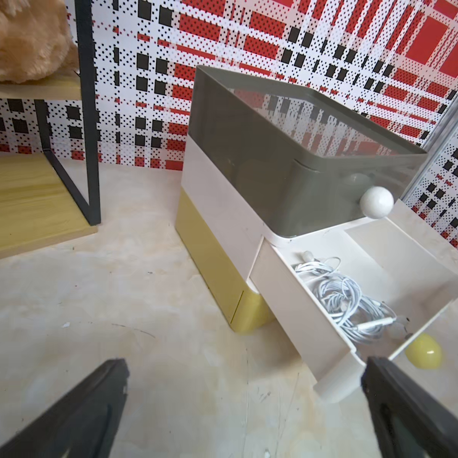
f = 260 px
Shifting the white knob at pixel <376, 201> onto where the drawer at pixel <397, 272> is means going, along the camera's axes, 75 mm right, 76 mm down and 95 mm forward.
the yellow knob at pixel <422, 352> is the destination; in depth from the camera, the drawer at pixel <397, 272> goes closer
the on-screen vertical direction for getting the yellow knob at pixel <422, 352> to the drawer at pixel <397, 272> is up
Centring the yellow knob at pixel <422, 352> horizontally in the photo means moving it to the left.
